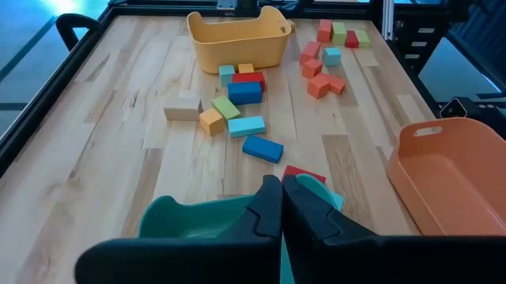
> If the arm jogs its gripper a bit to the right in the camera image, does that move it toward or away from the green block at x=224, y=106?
away from
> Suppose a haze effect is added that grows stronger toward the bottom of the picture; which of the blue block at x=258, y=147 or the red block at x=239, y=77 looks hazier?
the blue block
